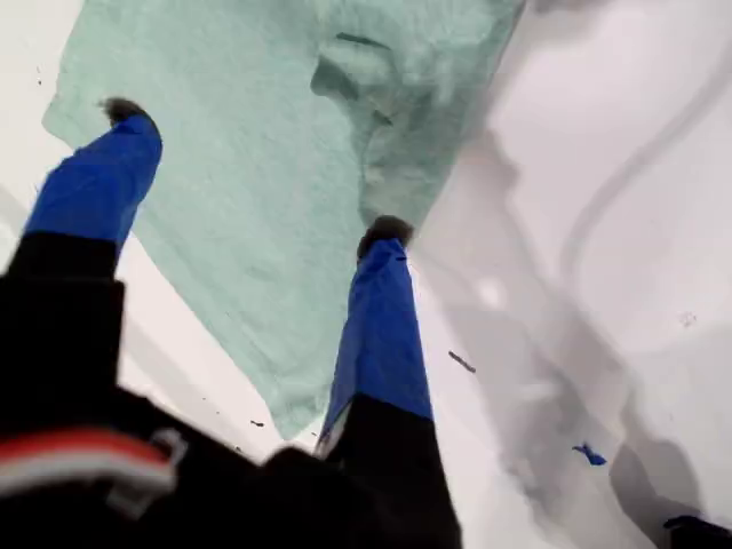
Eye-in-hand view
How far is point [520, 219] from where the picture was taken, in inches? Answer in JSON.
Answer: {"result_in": 9.3}
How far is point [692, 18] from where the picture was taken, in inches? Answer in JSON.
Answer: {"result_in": 7.5}
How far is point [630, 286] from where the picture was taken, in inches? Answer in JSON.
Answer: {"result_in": 8.9}
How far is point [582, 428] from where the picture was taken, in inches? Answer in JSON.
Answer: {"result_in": 10.0}
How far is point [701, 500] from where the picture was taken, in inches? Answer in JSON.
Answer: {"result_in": 9.5}
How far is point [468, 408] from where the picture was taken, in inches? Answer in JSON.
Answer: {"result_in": 11.0}
